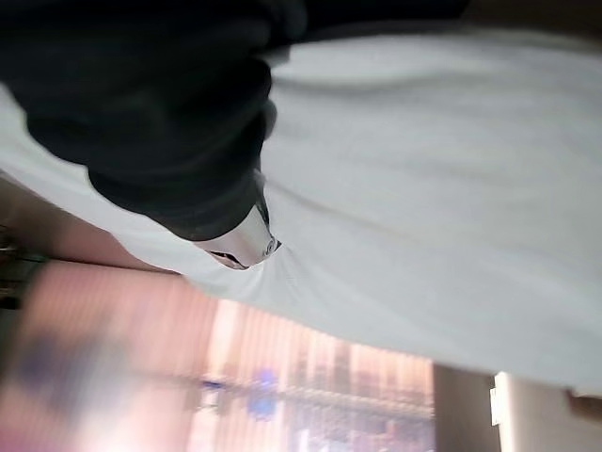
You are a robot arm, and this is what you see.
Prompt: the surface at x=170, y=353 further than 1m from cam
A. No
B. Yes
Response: B.

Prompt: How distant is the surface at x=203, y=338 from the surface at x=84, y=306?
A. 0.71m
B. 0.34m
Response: A.

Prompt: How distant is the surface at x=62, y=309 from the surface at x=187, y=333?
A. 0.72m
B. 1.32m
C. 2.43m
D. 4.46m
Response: A.

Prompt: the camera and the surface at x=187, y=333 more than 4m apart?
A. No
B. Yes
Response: A.

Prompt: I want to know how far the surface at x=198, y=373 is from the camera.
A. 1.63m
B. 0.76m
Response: A.

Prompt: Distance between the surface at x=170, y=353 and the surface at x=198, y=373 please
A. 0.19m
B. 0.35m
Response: A.

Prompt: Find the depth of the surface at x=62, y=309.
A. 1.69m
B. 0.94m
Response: A.

